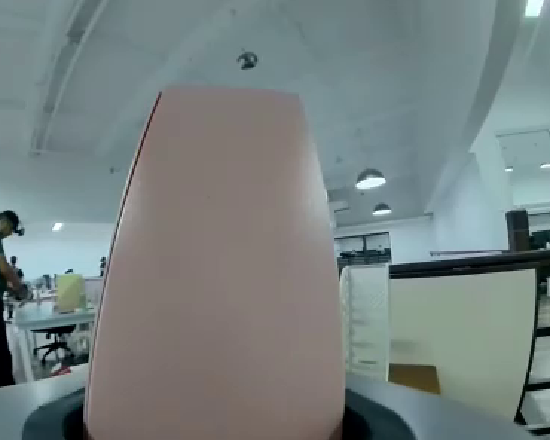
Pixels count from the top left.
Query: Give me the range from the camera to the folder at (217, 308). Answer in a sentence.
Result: Its depth is about 5.8 cm.
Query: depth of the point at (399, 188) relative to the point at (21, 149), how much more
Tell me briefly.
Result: Something like 340.1 cm.
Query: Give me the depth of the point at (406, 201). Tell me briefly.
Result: Close to 576.0 cm.
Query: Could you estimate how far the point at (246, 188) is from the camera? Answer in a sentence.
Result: It's roughly 8.1 cm from the lens.
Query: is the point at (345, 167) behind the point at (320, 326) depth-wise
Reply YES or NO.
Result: YES
